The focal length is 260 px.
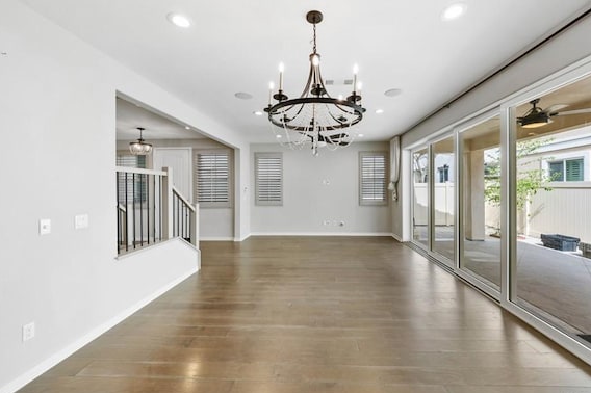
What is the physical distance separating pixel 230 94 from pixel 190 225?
2.45 metres

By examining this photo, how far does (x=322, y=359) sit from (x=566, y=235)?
8.53ft

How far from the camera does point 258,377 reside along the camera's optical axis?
1.98 m

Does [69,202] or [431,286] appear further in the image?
[431,286]

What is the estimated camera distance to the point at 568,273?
2.66 metres

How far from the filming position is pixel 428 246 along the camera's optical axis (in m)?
5.35

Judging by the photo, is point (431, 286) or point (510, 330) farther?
point (431, 286)

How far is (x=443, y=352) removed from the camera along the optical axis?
2.17 metres

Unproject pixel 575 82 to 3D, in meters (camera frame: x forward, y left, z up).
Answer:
(2.11, -2.44, 0.99)

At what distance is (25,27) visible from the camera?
1.99m

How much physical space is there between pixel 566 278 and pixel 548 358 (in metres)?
1.19

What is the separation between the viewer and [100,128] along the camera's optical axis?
2.61m

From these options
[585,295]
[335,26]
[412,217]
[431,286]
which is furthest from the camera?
[412,217]

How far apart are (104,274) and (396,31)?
140 inches

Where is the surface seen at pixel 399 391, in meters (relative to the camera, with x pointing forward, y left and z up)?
(1.79, -0.71, -1.33)

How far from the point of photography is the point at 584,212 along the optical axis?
214 cm

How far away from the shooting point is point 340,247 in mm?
6084

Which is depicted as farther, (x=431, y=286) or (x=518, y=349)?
(x=431, y=286)

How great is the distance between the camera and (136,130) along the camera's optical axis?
6.21 meters

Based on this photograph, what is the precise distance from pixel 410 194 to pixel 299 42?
5.20 metres

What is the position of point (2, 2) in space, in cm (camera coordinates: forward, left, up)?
(185, 199, 133)

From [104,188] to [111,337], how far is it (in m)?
1.41

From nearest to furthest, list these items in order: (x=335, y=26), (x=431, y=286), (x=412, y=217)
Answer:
(x=335, y=26), (x=431, y=286), (x=412, y=217)
